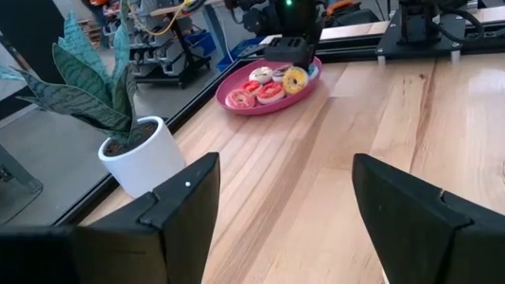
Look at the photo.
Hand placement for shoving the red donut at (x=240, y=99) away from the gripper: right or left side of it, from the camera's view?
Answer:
right
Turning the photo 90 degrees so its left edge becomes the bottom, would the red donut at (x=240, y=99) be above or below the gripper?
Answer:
below
